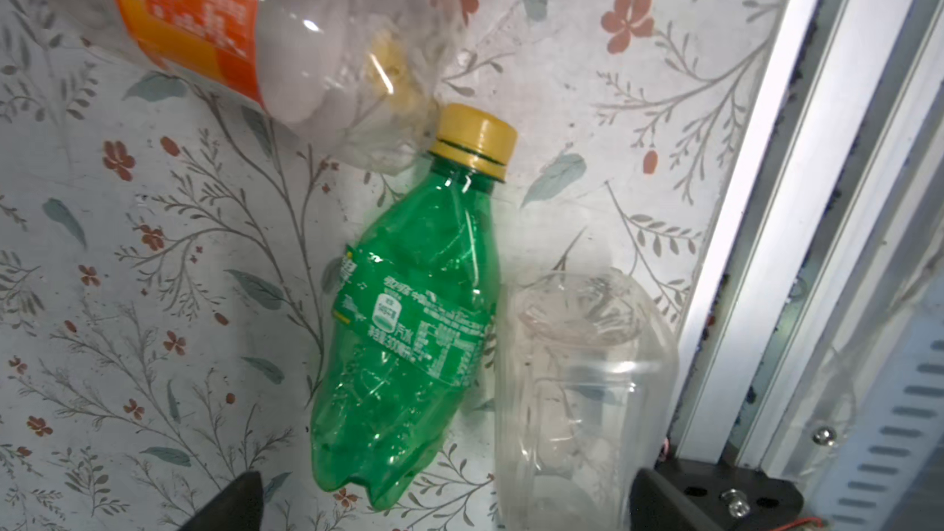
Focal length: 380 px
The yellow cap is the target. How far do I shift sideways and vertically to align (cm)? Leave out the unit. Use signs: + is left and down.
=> [-1.1, -6.9]
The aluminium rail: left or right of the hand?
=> right
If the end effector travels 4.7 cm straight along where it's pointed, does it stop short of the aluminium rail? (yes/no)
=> Yes
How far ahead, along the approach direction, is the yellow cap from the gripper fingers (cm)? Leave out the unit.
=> 7.4
